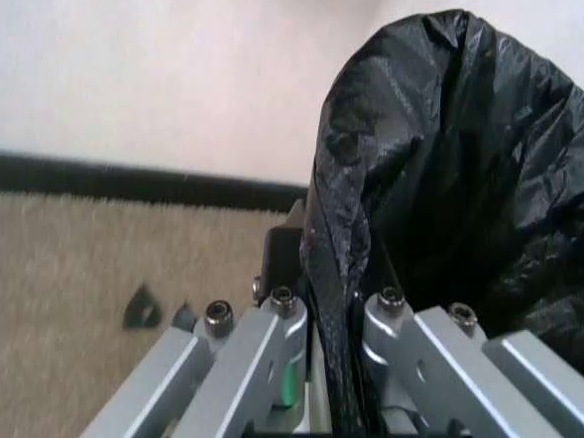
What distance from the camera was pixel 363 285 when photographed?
0.322 ft

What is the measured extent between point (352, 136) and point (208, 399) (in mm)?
84

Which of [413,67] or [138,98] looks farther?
[138,98]

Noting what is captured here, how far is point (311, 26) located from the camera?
0.386 m

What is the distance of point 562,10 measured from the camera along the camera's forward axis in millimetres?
482

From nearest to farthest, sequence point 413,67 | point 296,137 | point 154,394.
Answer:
1. point 154,394
2. point 413,67
3. point 296,137

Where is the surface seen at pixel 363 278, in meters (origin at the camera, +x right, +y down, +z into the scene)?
(0.022, 0.014, 0.100)

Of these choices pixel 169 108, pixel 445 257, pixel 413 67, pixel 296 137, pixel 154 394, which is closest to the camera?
pixel 154 394

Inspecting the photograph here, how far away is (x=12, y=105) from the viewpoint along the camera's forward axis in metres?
0.345

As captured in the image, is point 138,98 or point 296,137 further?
point 296,137

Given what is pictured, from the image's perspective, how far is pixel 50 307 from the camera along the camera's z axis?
1.180ft

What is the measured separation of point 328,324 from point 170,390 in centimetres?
4.5

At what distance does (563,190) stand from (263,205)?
0.452m

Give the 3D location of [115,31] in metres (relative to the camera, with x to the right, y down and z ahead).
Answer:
(-0.182, -0.146, 0.329)

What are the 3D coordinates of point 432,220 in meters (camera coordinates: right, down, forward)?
(0.073, 0.001, 0.166)

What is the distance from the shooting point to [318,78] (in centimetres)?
43.8

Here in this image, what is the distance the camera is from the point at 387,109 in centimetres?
12.7

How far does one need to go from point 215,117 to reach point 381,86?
0.338 meters

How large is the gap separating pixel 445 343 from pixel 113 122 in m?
0.427

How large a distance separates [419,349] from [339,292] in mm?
27

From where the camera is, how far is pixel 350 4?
383 millimetres

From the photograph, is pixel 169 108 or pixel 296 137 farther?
pixel 296 137

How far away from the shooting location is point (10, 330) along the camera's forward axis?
0.334 meters
